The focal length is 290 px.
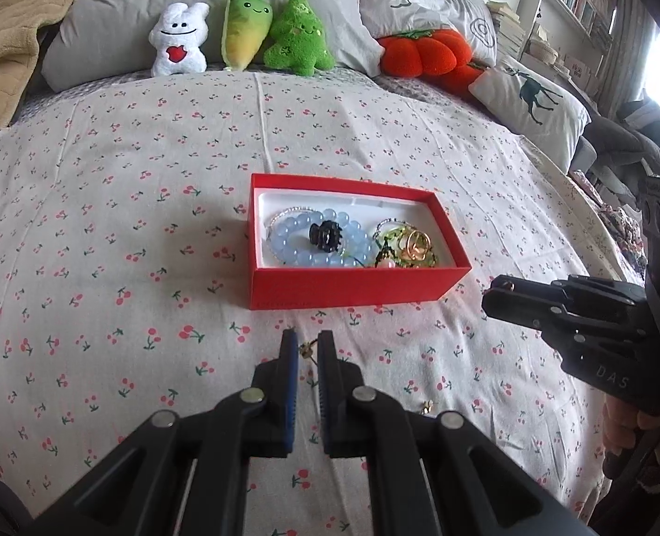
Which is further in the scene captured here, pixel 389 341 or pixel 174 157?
pixel 174 157

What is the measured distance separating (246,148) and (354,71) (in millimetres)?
574

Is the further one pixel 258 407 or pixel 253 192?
pixel 253 192

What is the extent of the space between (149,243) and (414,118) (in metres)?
0.470

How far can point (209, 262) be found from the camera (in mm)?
218

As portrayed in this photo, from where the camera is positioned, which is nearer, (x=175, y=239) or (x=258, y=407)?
(x=258, y=407)

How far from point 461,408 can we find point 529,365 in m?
0.111

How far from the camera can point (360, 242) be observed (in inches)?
8.86

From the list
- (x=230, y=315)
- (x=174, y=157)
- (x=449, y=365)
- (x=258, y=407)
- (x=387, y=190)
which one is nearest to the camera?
(x=258, y=407)

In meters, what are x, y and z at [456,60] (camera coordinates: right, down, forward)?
(0.396, -0.615, 0.633)

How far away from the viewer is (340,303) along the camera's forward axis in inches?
9.02

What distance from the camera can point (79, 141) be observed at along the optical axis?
249mm

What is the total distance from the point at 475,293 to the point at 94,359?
13.71 inches

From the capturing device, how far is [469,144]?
0.482 metres

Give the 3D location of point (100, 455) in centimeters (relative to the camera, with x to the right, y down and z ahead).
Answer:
(-14.4, 12.3, 10.9)

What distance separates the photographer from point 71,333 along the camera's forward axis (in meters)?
0.146

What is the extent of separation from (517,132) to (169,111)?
0.883 metres

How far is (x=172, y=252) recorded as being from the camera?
213 millimetres

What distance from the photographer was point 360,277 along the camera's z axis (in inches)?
7.77

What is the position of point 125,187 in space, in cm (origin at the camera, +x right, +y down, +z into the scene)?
(-21.2, -8.6, 23.6)

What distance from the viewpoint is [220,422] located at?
2.53 inches

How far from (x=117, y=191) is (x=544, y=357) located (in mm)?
502

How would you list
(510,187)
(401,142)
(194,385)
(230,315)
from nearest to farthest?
1. (194,385)
2. (230,315)
3. (401,142)
4. (510,187)
